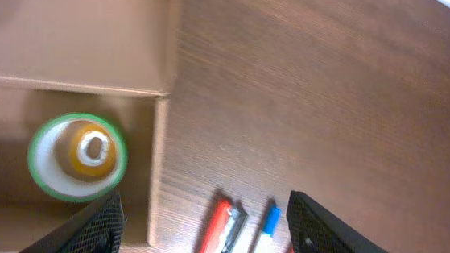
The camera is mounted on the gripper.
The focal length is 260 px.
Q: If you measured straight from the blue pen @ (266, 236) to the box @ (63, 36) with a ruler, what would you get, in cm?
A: It comes to 33.2 centimetres.
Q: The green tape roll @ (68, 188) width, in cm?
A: Looks like 9.3 centimetres.
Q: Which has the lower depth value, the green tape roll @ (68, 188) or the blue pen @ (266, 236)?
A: The green tape roll is nearer.
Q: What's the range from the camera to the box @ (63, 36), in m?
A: Roughly 0.229 metres.
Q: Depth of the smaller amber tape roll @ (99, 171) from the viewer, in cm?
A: Maybe 30.4 centimetres.
